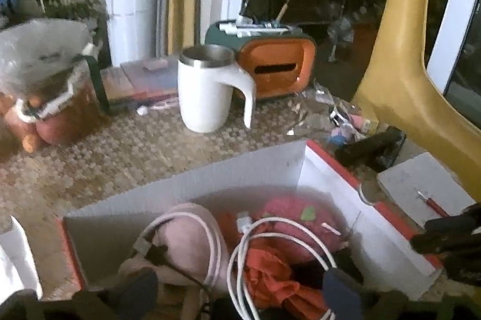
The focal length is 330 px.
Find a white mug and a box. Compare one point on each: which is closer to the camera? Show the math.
White mug: pixel (209, 73), depth ≈ 46.5 cm
Box: pixel (100, 233), depth ≈ 28.0 cm
Comparison: 28.0 < 46.5
Closer to the camera: box
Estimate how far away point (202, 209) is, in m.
0.293
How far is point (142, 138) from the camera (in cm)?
52.7
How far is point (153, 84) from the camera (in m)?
0.589
